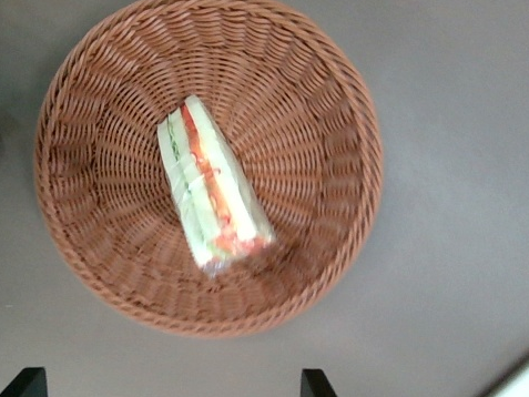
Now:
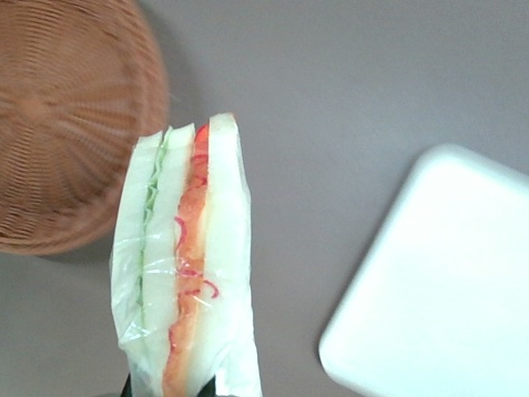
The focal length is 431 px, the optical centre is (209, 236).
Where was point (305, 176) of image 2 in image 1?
[461, 301]
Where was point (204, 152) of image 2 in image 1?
moved
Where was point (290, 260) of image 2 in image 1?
[418, 373]
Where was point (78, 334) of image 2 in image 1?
out of view
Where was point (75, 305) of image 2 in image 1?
[182, 370]
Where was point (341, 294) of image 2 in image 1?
out of view
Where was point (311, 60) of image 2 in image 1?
[509, 193]
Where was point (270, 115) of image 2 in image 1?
[448, 236]
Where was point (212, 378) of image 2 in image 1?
moved
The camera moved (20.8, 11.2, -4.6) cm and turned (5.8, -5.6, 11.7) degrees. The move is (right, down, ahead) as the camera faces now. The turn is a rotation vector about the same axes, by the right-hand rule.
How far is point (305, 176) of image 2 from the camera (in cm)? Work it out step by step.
Same point in image 1: (461, 301)
Lens distortion: small
Corrected for the turn = (461, 301) rotated by (-5.8, 5.6, -11.7) degrees = (539, 290)
Disparity in x = 539 − 305 = 234 px
Pixels from centre = 539 − 209 = 330 px
Depth = (focal length × move right − pixels from centre × move ahead) ÷ disparity = (431 × 20.8 − 330 × (-4.6)) ÷ 234 = (8964.8 − (-1518)) ÷ 234 = 10482.8 ÷ 234 = 44.8 cm
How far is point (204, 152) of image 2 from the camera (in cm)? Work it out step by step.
Same point in image 1: it moved, so can't triangulate
Estimated depth ≈ 16.3 cm
